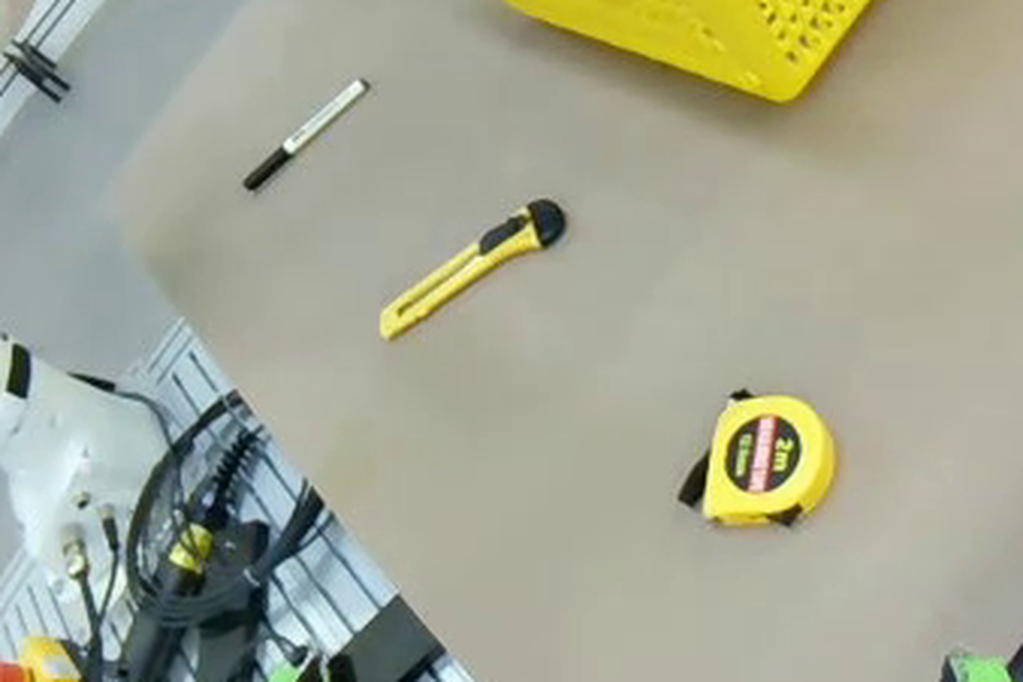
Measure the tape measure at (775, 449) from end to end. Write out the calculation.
True span ~ 6.5 cm
Edge pixels: (739, 523), (801, 398)
Apparent span = sqrt((801 - 739)**2 + (523 - 398)**2) = 140 px
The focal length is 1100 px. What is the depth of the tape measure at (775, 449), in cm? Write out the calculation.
Distance = focal length * true span / apparent span = 1100 * 6.5 / 140 = 51.1 cm
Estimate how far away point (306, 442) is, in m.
0.708
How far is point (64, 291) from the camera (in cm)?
305.3
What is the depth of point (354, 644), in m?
0.784
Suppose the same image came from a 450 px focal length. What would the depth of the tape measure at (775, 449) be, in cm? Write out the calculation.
Distance = focal length * true span / apparent span = 450 * 6.5 / 140 = 20.9 cm
